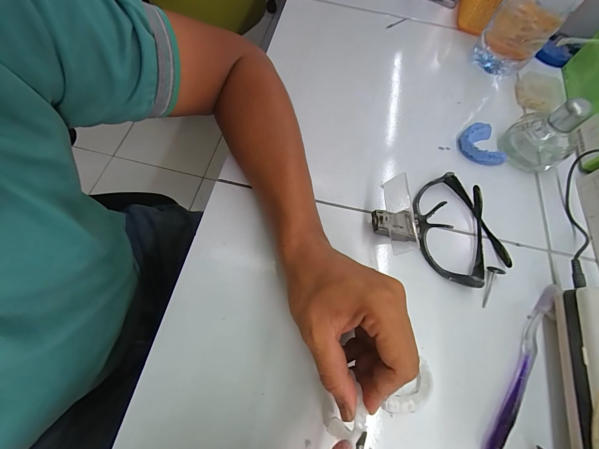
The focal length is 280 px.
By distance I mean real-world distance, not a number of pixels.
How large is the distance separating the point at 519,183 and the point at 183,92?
0.448m

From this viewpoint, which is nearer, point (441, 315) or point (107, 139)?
point (441, 315)

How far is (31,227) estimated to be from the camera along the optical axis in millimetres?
224

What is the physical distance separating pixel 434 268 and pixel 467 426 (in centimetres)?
14.2

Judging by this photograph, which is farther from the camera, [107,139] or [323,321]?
[107,139]

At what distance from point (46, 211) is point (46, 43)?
120 millimetres

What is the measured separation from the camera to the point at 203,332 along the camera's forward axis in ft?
0.873

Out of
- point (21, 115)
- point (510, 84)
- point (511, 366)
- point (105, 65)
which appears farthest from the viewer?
point (510, 84)

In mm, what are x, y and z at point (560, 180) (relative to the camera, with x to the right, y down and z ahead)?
(335, -56, 365)

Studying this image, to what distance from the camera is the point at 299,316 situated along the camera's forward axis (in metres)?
0.229

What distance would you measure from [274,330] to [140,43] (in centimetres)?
27.7

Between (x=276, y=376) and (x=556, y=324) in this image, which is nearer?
(x=276, y=376)

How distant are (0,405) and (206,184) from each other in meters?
1.100

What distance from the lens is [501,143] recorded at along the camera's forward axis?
410 millimetres

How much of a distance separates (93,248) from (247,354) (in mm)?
196

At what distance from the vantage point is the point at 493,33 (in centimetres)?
45.9

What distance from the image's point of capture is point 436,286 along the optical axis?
305 millimetres

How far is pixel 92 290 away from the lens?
13.07 inches

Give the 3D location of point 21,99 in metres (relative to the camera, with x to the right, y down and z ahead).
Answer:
(-0.183, -0.082, 0.187)

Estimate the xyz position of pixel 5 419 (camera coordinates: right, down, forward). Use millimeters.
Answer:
(-246, 163, 237)

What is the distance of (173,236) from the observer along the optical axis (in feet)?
1.710

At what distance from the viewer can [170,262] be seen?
0.506m

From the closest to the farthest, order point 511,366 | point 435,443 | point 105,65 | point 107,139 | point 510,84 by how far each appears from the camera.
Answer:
point 105,65 < point 435,443 < point 511,366 < point 510,84 < point 107,139
